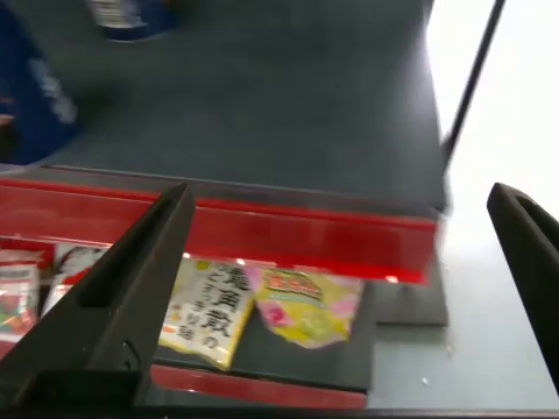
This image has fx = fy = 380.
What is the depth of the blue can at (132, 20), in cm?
28.3
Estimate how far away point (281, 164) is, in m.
0.213
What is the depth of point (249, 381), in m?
0.542
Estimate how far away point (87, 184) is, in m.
0.207
